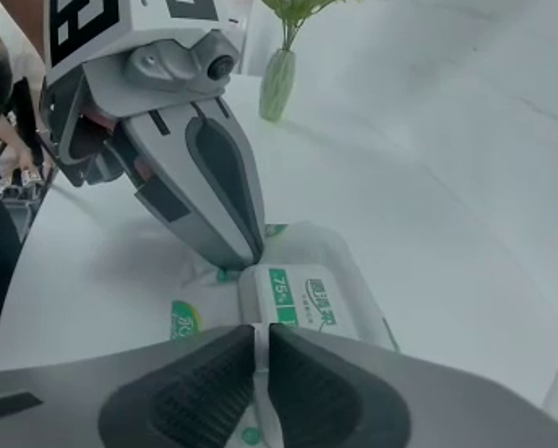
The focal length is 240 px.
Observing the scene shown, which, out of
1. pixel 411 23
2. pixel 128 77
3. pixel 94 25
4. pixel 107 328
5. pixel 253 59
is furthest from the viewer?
pixel 253 59

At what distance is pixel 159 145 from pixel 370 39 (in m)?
0.735

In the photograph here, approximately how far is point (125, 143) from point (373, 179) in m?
0.375

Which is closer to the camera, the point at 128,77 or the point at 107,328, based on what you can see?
the point at 128,77

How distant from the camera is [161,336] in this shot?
0.151m

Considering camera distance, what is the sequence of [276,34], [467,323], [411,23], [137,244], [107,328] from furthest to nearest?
1. [276,34]
2. [411,23]
3. [467,323]
4. [137,244]
5. [107,328]

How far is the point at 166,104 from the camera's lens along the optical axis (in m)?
0.109

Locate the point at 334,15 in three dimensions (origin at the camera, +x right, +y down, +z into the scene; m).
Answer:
(0.208, -0.709, 0.671)

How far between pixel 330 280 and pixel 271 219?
12.1 centimetres

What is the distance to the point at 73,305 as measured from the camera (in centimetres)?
14.3

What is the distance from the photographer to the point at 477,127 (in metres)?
0.373

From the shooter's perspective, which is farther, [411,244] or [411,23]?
[411,23]

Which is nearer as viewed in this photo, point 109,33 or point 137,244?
point 109,33

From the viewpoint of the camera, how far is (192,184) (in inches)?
4.77

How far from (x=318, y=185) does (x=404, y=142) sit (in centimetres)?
33.7

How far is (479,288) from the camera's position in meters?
0.271

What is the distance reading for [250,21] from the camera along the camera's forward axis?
149.5 centimetres

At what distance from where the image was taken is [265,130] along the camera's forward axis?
0.432m

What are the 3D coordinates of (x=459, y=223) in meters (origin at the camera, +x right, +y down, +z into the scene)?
(0.303, 0.004, 0.367)

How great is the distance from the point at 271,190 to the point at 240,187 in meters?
0.152

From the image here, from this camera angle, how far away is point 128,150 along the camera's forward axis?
0.103 metres

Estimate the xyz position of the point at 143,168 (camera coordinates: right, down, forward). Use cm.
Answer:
(-6.7, -2.7, 10.9)

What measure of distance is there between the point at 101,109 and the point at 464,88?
1.870ft
